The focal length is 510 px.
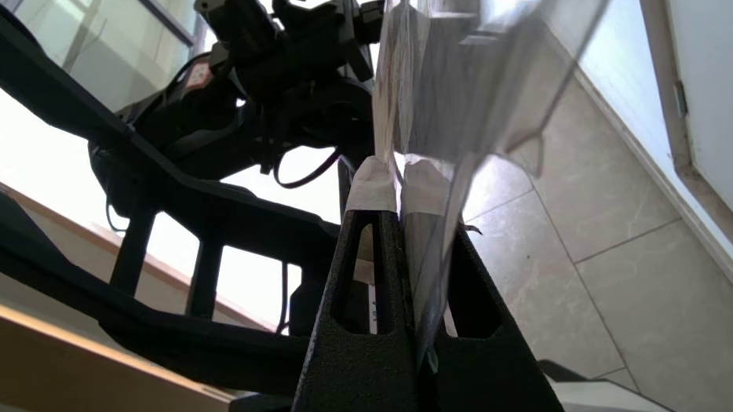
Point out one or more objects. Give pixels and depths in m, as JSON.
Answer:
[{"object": "tiled floor", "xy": [603, 267], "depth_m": 1.394}]

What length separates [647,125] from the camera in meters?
1.26

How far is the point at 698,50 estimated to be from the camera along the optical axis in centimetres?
83.6

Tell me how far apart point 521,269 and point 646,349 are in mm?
393

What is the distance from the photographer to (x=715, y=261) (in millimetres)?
1251

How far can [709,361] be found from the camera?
45.44 inches

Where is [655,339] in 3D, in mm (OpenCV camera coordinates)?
(691, 319, 1234)

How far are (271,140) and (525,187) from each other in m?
1.31

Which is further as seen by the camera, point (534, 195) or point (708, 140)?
point (534, 195)

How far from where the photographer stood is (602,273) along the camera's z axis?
4.557ft

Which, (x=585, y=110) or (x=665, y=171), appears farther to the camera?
(x=585, y=110)

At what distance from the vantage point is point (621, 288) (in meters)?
1.34

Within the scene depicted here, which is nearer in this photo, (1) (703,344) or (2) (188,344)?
(2) (188,344)

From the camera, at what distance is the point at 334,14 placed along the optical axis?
18.07 inches

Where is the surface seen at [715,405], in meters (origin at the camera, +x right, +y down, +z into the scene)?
(0.748, 0.428, 1.109)

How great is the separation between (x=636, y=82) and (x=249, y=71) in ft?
3.30

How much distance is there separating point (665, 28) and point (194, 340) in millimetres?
996

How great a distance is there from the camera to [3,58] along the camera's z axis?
0.643 ft
